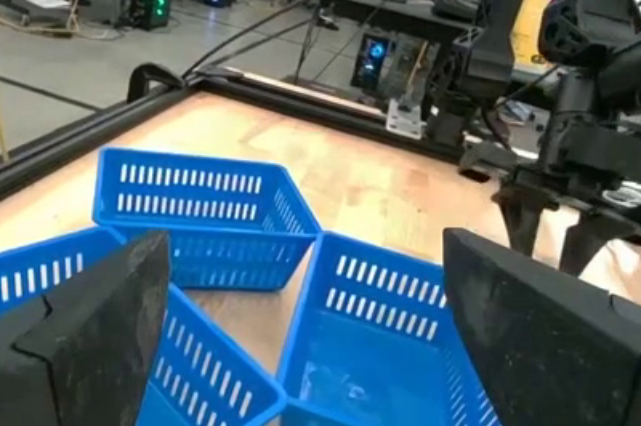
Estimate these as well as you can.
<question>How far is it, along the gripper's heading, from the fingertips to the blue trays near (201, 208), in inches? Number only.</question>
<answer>12.1</answer>
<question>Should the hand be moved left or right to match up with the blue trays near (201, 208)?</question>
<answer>left</answer>
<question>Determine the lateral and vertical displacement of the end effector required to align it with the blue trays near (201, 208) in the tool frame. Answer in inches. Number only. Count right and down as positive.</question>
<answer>(-2.2, 5.4)</answer>
